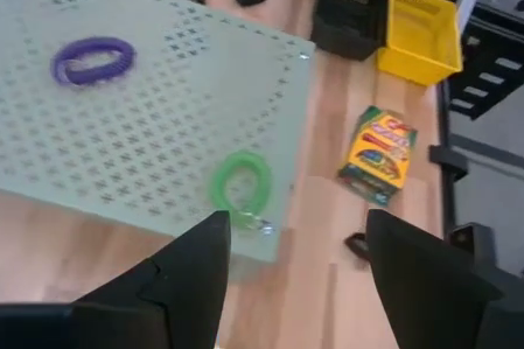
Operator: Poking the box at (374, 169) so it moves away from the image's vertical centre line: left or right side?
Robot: left
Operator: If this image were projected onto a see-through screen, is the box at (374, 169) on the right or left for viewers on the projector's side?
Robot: right
